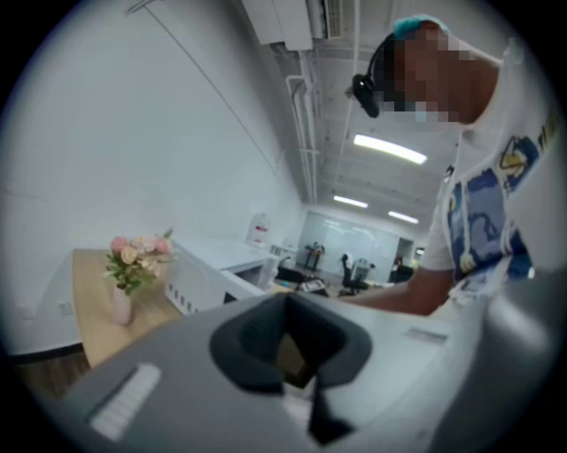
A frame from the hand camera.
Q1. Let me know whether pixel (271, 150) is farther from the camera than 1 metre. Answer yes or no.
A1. Yes.

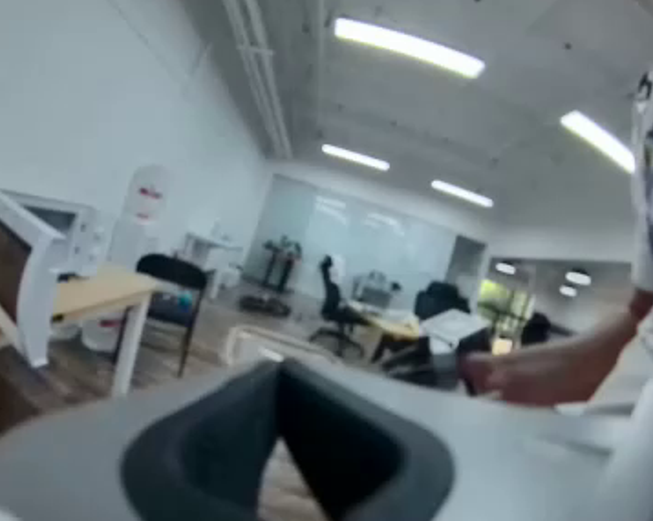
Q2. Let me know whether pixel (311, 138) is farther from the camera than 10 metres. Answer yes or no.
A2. No.

